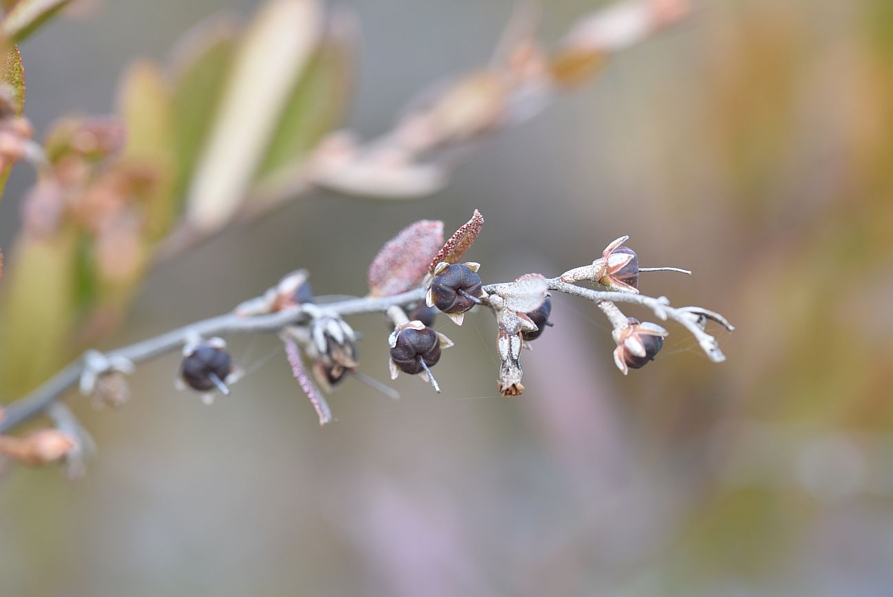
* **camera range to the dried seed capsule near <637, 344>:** 85 mm.
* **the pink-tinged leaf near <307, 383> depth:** 88 mm.
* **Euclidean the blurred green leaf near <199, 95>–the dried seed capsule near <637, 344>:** 84 mm.
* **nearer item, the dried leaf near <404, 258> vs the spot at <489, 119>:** The dried leaf near <404, 258>.
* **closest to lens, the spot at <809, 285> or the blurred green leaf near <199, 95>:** The blurred green leaf near <199, 95>.
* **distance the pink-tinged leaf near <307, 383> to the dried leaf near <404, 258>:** 15 mm.
